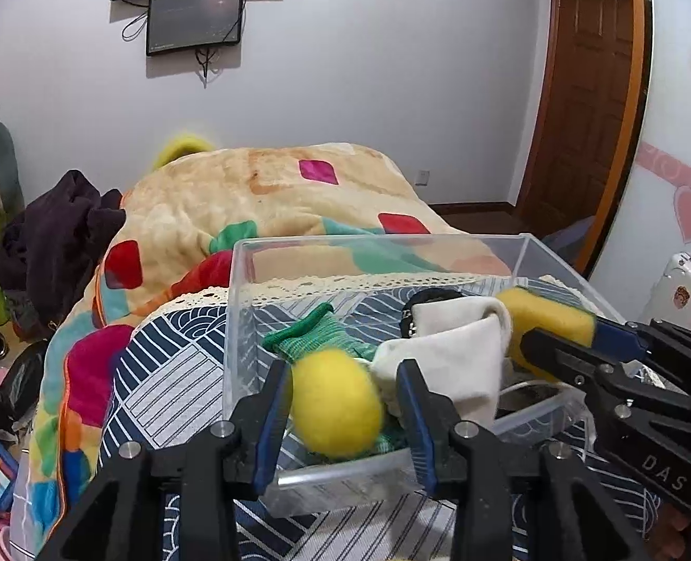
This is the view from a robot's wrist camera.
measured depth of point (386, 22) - 1.17 metres
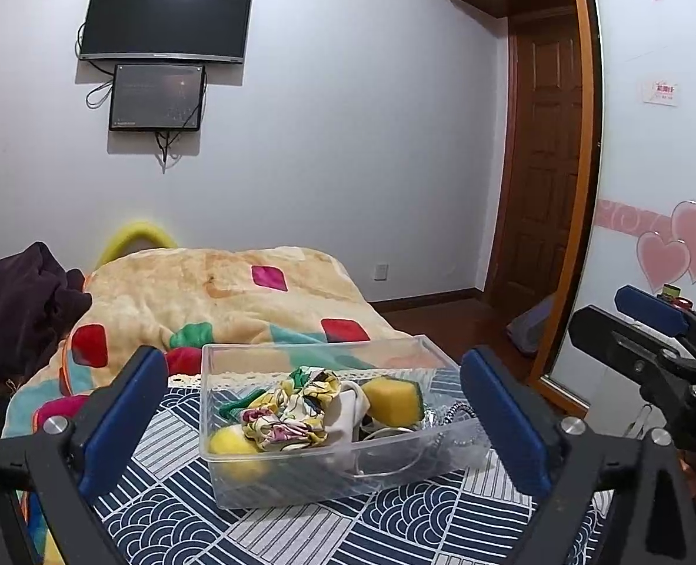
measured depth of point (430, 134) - 1.94 metres
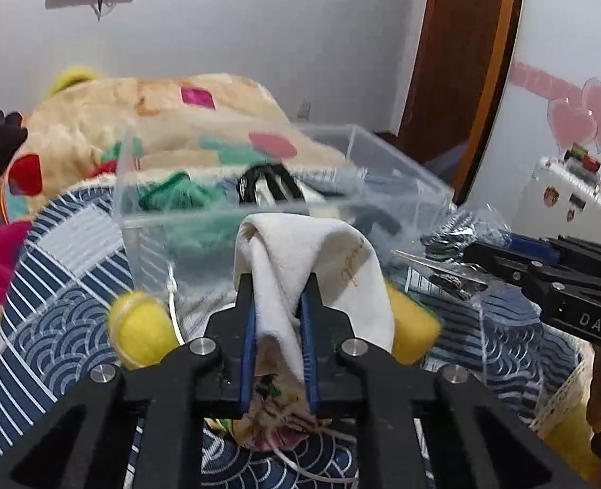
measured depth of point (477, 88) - 1.66 metres
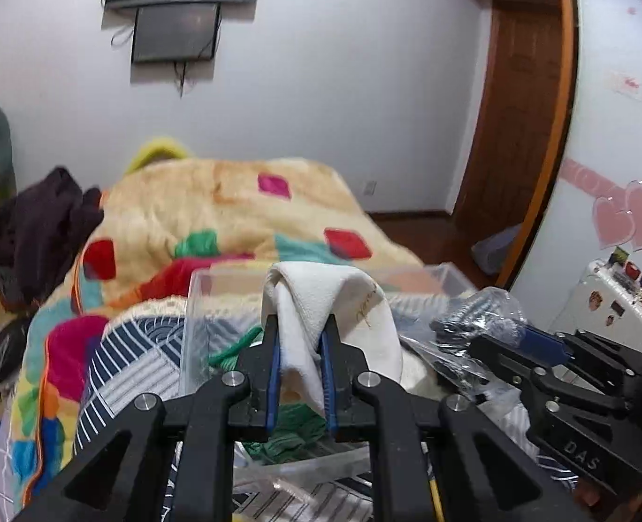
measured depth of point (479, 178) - 1.92 metres
